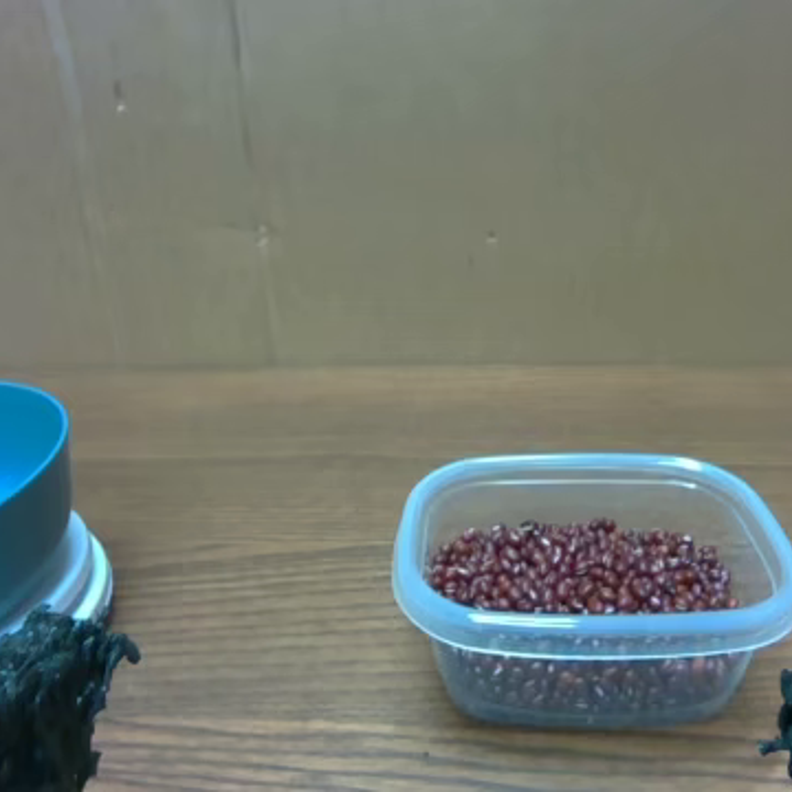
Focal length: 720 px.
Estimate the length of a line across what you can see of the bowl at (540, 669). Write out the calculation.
Real span ≈ 12.2 cm
Edge pixels: (597, 454), (597, 727)
Span in the image = 727 − 454 = 273 px
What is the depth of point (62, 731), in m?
0.084
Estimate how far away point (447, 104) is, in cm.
54.8
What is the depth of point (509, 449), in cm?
49.9
